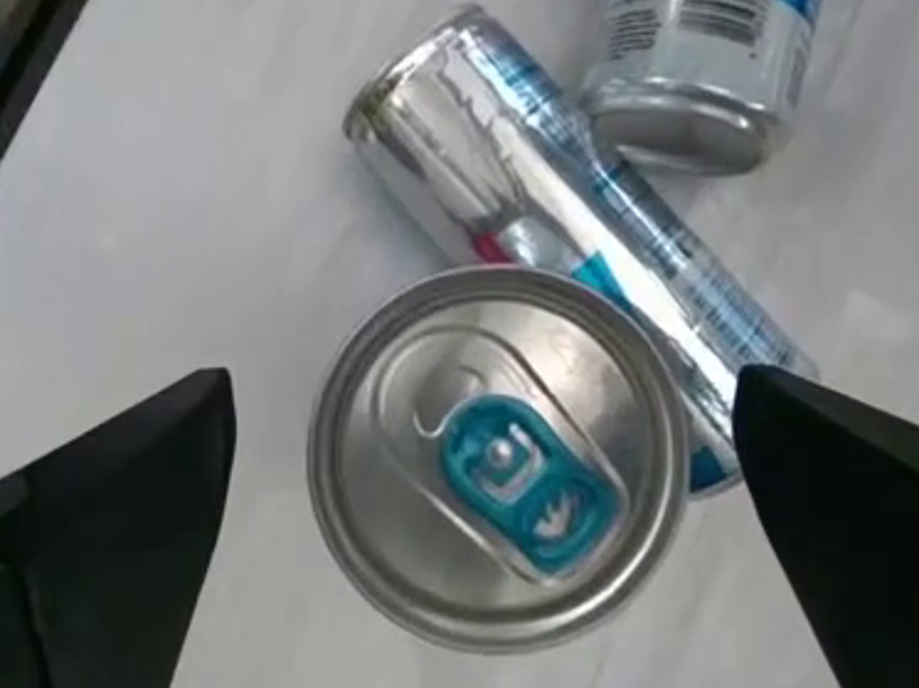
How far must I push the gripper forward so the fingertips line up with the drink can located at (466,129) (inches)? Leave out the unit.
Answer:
4.5
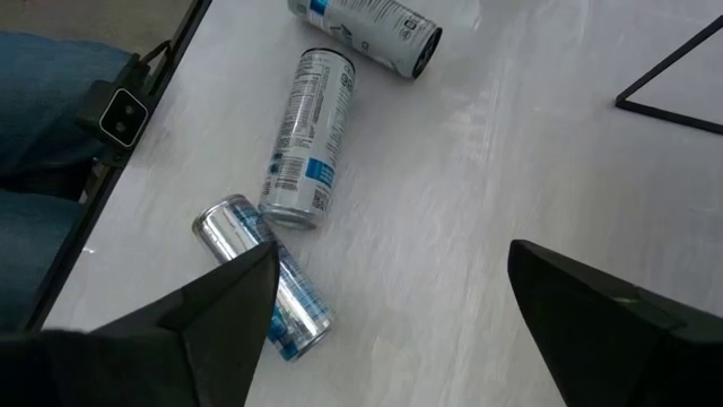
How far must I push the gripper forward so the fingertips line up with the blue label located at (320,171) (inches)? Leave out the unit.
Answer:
7.6
